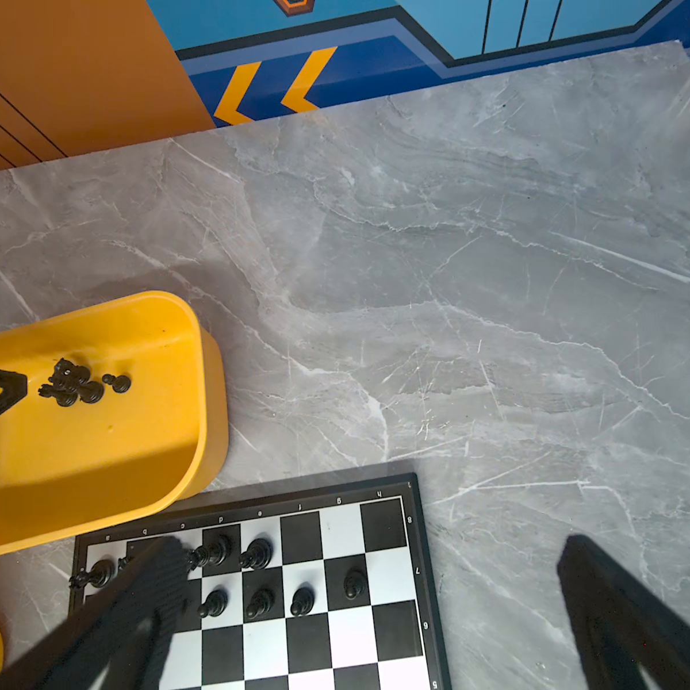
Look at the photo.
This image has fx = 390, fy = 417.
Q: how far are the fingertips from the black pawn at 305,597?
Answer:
228 millimetres
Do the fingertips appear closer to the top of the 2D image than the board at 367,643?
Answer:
yep
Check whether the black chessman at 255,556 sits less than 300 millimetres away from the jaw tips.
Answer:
yep
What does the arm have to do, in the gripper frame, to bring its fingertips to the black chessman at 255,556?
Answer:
left by 80 millimetres; down by 172 millimetres; forward by 121 millimetres
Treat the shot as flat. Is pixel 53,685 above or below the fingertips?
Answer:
below
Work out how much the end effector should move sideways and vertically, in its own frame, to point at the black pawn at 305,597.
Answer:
left by 45 millimetres; down by 196 millimetres
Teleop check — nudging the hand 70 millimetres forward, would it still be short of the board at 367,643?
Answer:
yep
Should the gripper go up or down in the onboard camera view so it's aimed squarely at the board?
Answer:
down
